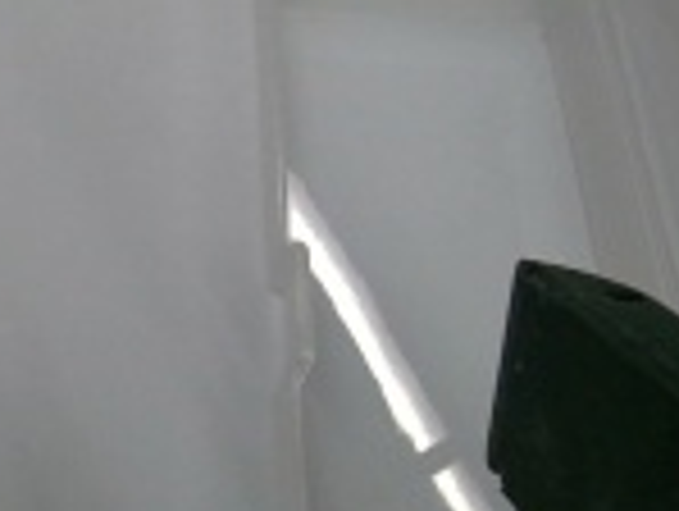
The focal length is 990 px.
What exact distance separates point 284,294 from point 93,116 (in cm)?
5.6

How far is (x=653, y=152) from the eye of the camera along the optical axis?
0.783 feet

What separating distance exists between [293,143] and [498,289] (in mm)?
51

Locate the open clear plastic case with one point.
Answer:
[590,157]

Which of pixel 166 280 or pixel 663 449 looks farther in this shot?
pixel 166 280

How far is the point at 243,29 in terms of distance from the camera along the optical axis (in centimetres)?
22.8

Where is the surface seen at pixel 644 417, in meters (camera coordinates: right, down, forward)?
(0.023, 0.013, 0.087)

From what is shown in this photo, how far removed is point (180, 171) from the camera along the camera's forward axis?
206 mm

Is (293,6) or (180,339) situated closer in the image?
(180,339)

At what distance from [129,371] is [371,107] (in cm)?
8.3

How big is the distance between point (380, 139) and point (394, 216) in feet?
0.063

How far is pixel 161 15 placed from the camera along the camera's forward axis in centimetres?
22.4

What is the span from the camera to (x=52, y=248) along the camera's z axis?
190mm

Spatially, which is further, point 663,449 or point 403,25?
point 403,25

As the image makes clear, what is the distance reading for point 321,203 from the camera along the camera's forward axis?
21.1cm

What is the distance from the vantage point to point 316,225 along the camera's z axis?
0.208m

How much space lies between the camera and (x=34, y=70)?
0.209 m

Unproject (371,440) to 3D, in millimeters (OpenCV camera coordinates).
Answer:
(5, 34, 190)
